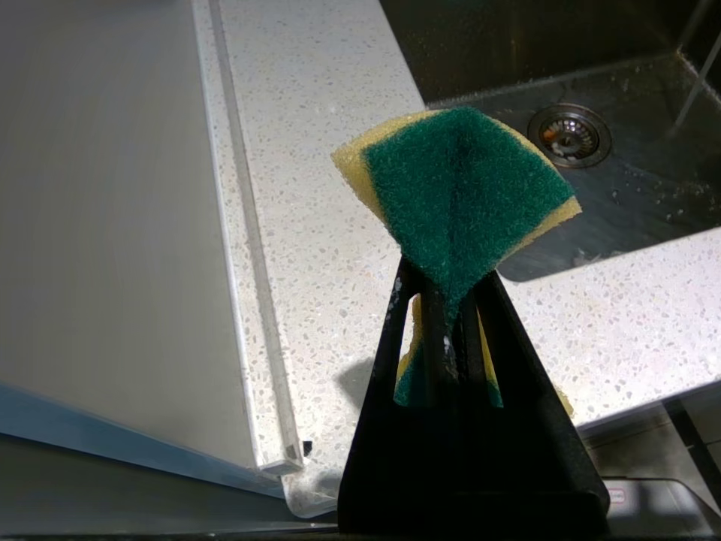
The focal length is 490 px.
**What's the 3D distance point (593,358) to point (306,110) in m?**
0.299m.

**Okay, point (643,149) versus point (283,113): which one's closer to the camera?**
Point (283,113).

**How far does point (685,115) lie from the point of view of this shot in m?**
0.678m.

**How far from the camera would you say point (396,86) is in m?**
0.433m.

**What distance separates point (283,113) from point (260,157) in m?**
0.050m.

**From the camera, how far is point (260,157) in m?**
0.400m.

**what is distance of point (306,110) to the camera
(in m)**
0.422m.

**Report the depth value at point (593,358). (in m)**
0.289m.

